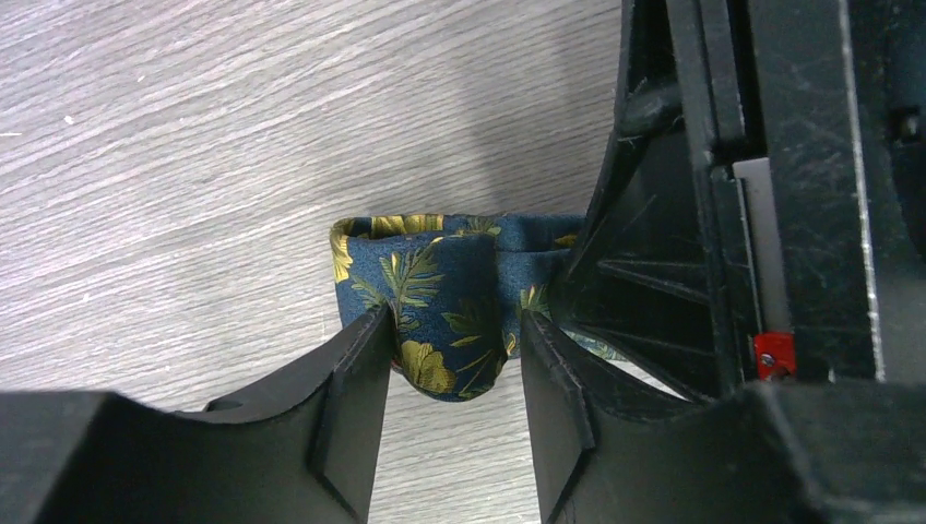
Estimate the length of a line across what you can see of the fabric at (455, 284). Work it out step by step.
Physical size ≈ 5.4 cm
Opposite edges: (455, 401), (456, 215)
Apparent size = √((456 - 455)² + (401 - 215)²) = 186 px
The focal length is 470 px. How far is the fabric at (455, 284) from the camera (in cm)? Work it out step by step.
Distance = focal length × physical size / apparent size = 470 × 5.4 / 186 = 13.6 cm
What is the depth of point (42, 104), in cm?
18.7
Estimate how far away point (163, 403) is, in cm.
20.1
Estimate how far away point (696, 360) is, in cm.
11.0
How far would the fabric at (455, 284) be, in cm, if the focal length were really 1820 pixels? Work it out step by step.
Distance = focal length × physical size / apparent size = 1820 × 5.4 / 186 = 52.8 cm
